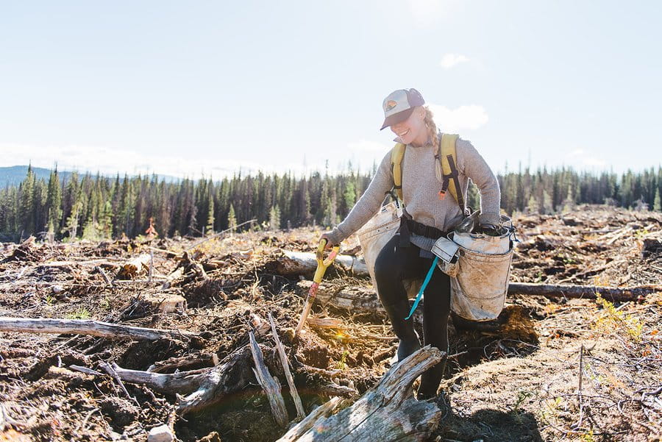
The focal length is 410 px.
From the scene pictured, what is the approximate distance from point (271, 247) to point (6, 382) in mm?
6599

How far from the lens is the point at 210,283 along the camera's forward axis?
5.67 metres

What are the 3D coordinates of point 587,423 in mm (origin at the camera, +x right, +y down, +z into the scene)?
(1494, 1183, 2404)

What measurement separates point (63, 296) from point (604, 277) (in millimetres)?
8698

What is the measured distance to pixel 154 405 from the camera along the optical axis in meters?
2.89

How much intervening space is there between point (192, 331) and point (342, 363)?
1.45 metres

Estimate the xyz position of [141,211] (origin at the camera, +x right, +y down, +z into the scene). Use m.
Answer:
(-29.96, -1.51, 65.25)

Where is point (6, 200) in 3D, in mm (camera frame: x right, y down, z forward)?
(-54814, -3476, 69625)

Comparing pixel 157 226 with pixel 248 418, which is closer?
pixel 248 418

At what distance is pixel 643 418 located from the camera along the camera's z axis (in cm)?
226

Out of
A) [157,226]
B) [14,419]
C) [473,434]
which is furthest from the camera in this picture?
[157,226]

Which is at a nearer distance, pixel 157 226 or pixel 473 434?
pixel 473 434

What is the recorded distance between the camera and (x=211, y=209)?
63.3 m

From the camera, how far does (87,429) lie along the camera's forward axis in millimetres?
2445

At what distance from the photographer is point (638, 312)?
4.65 meters

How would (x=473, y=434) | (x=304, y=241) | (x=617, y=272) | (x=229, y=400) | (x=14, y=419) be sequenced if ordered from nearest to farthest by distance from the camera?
(x=14, y=419) → (x=473, y=434) → (x=229, y=400) → (x=617, y=272) → (x=304, y=241)

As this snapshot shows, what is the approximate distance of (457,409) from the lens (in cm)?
294

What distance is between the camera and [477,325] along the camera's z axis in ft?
14.5

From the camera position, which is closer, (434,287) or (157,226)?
(434,287)

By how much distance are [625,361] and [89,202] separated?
74300 millimetres

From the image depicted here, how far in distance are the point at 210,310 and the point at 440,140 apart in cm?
334

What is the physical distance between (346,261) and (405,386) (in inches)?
146

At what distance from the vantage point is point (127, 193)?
219 feet
